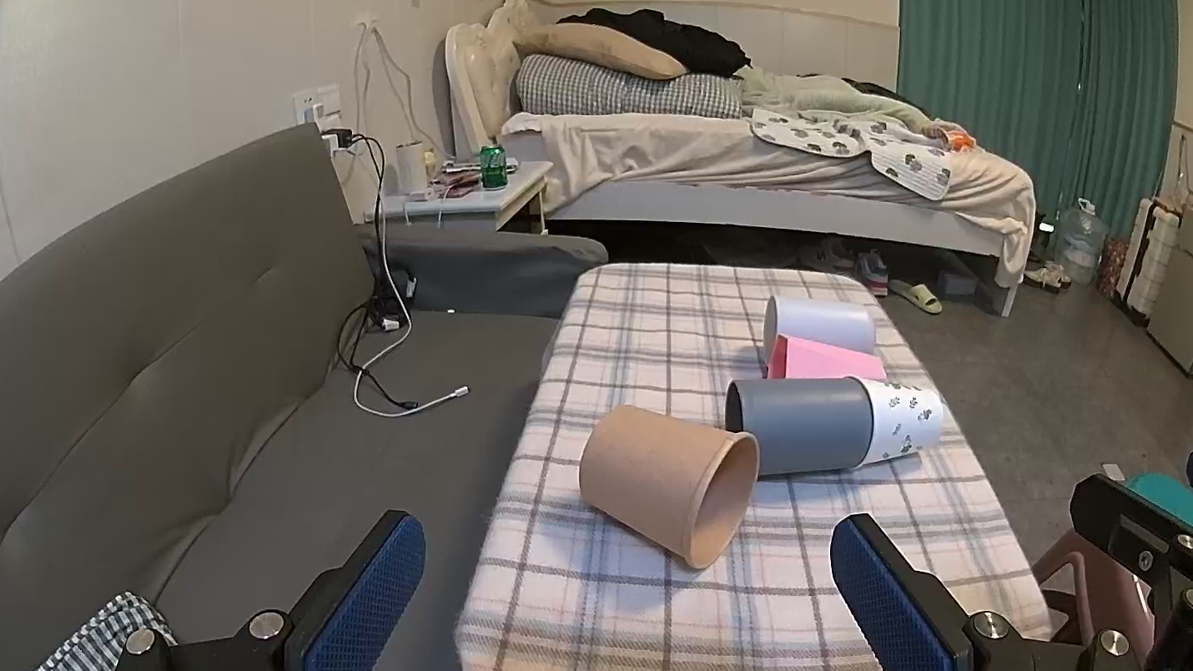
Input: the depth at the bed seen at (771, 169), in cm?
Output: About 153.2cm.
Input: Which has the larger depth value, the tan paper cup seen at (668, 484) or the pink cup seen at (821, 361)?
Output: The pink cup.
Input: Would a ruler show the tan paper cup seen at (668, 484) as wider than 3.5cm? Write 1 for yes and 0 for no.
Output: 1
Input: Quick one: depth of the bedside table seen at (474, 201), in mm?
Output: About 1176mm.
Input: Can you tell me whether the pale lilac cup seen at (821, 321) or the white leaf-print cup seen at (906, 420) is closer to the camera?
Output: The white leaf-print cup.
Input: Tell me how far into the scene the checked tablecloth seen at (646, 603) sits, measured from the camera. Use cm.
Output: About 28.9cm.
